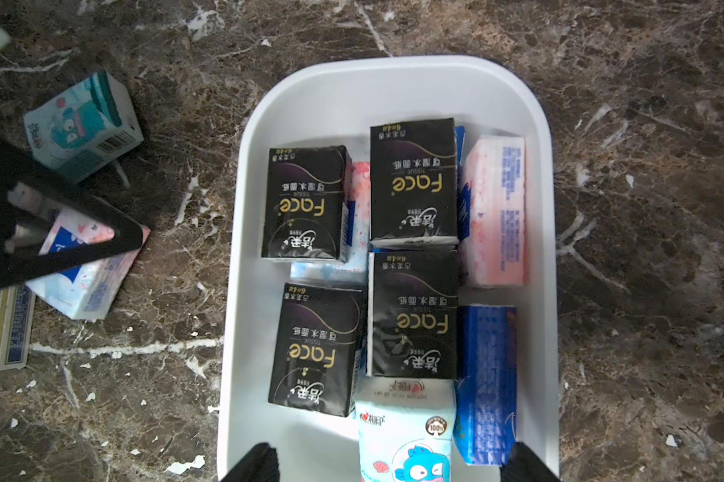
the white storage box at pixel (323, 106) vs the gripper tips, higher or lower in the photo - Higher.
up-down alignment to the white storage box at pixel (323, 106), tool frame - 9 cm up.
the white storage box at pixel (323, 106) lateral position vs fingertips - 4 cm left.
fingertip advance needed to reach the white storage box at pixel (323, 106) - 15 cm.
